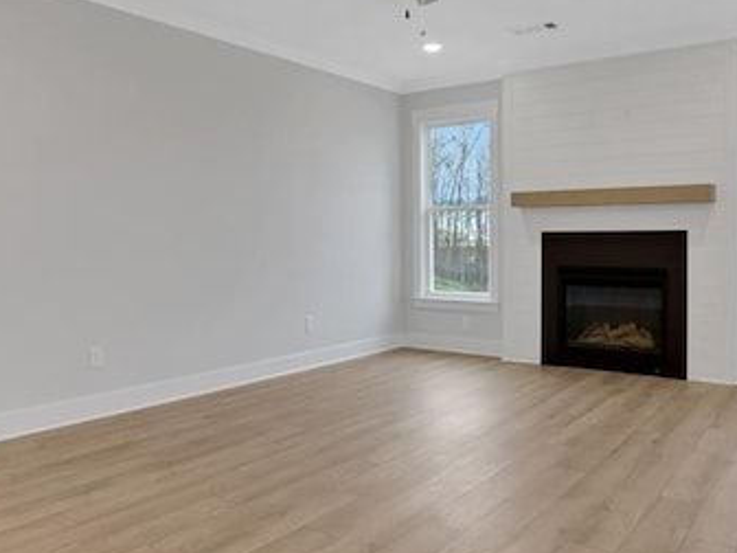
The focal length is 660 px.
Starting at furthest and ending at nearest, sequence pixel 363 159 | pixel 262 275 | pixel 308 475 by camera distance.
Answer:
pixel 363 159 > pixel 262 275 > pixel 308 475

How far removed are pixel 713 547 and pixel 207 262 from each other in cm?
382

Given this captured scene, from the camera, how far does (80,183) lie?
169 inches

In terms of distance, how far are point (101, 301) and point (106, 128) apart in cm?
115

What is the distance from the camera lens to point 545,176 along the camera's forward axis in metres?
6.05

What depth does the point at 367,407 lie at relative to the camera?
4.60 metres

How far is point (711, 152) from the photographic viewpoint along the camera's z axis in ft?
17.1

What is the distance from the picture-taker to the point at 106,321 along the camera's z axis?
4.48m

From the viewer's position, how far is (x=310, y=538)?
103 inches

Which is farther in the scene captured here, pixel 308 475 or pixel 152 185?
pixel 152 185

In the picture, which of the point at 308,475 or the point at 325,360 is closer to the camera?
the point at 308,475

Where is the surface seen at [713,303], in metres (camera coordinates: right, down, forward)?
(2.80, 0.22, 5.26)

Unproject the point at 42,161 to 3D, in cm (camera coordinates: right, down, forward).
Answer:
(-200, -72, 411)

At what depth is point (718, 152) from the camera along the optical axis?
518 cm

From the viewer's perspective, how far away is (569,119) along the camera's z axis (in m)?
5.89

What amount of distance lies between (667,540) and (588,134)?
4.07 metres

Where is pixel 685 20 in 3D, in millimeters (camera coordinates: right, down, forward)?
(2449, -1977, 4906)

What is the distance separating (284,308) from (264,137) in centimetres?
147

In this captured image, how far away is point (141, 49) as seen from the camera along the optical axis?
4576 millimetres

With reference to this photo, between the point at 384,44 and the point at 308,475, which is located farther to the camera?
the point at 384,44

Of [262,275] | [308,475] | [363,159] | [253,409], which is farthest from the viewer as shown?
[363,159]

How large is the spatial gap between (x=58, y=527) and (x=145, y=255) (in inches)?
89.9

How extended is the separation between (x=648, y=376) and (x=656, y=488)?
8.74 feet
